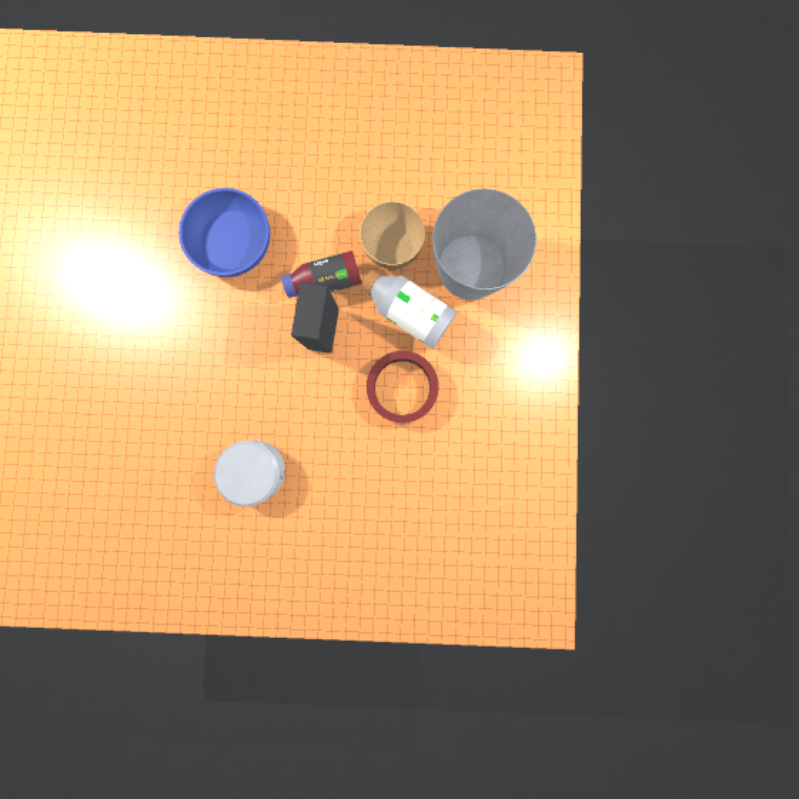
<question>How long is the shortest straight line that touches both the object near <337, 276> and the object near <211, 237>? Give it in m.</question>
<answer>0.038</answer>
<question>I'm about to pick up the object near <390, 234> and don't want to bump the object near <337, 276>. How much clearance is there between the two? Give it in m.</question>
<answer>0.014</answer>
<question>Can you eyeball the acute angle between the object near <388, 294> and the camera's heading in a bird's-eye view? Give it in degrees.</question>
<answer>59</answer>
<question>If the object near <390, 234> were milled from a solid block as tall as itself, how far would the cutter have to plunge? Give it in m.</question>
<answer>0.041</answer>
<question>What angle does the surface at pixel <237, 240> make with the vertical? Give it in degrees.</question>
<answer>90</answer>
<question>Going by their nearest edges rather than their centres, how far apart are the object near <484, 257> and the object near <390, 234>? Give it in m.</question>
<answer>0.016</answer>
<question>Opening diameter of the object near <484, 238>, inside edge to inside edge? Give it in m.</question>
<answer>0.122</answer>
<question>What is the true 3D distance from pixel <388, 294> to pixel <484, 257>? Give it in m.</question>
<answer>0.162</answer>
